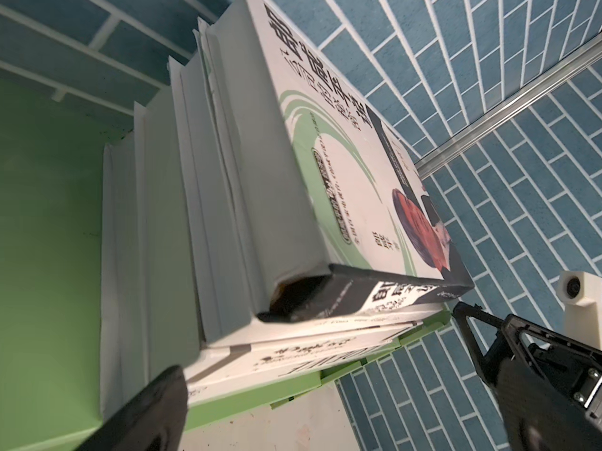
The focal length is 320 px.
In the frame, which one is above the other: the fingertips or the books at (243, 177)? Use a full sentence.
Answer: In the frame, the books at (243, 177) is above the fingertips.
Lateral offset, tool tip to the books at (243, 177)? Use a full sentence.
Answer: The horizontal offset in the image from the tool tip to the books at (243, 177) is 44 mm left.
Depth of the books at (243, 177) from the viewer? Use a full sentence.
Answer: The distance between the camera and the books at (243, 177) comes out to 148 mm.
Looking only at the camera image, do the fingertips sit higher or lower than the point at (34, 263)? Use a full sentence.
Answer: In the camera image, the fingertips appear lower than the point at (34, 263).
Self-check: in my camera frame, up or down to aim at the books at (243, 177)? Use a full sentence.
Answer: In the camera picture, the vertical way to aim at the books at (243, 177) is up.
